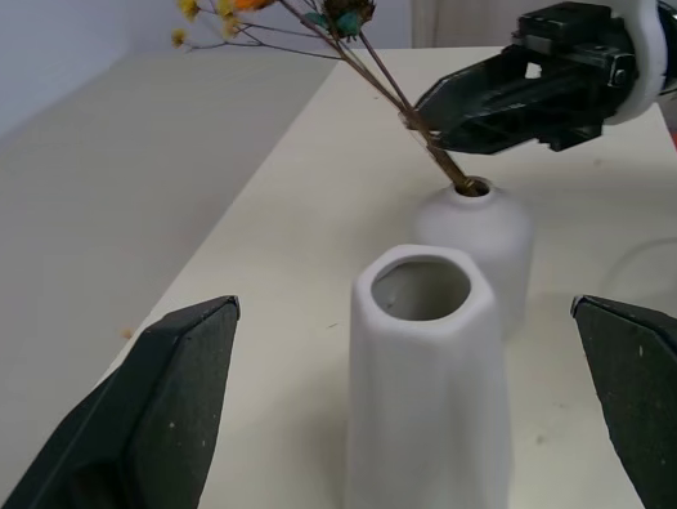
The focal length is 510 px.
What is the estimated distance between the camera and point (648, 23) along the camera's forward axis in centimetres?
23.3

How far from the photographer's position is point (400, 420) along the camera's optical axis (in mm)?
164

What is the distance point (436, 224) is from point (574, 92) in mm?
91

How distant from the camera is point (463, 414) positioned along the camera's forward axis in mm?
164

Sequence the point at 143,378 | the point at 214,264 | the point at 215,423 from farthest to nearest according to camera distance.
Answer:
1. the point at 214,264
2. the point at 215,423
3. the point at 143,378

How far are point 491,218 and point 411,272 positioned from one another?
0.11 metres

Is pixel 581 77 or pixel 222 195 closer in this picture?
pixel 581 77

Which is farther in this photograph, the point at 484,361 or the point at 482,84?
the point at 482,84

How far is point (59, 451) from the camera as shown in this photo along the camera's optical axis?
0.197ft

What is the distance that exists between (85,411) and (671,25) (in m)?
0.29

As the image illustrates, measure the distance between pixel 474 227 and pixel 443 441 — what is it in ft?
0.41

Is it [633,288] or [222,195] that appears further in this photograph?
[222,195]

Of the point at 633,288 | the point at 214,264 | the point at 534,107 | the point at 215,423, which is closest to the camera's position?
the point at 215,423

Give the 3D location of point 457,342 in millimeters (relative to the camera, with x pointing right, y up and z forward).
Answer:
(36, -26, 151)

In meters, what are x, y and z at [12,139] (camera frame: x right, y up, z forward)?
(-0.424, 0.149, 0.678)

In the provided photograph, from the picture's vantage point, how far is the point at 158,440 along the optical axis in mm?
66

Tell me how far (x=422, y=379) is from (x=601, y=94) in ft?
0.59

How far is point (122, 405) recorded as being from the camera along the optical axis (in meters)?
0.07

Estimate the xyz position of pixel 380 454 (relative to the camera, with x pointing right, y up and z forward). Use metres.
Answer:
(0.015, -0.071, 0.177)

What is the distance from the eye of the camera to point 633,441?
3.13 inches

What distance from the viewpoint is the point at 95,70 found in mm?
803

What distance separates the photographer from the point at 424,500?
0.18 m

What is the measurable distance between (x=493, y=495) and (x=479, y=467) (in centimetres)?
2.6
